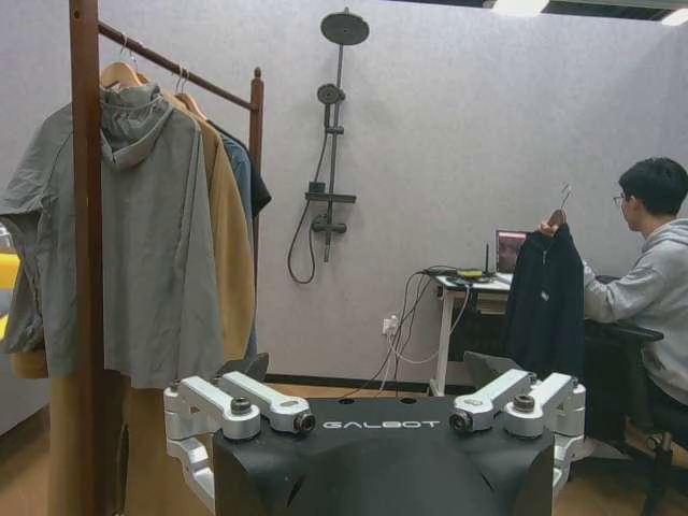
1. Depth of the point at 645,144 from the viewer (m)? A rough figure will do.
2.36
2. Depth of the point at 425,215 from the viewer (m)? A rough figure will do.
2.40
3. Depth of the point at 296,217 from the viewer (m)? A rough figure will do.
2.40
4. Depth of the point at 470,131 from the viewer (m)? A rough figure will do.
2.35
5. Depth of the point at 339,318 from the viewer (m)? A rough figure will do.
2.47
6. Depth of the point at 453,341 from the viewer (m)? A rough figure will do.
2.27
